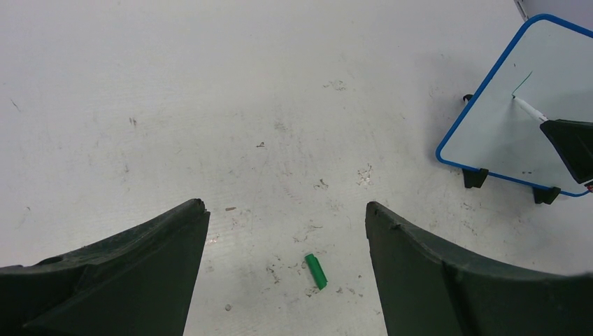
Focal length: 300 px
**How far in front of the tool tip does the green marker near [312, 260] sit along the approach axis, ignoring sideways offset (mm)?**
Approximately 67 mm.

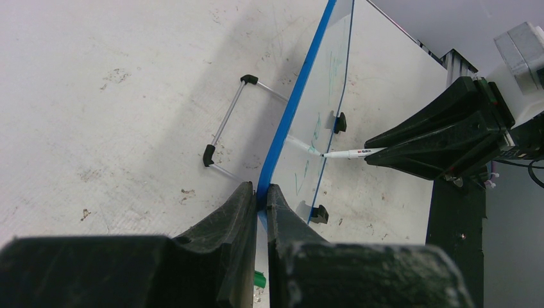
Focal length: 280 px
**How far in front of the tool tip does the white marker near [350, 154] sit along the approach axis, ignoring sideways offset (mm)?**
Approximately 128 mm.

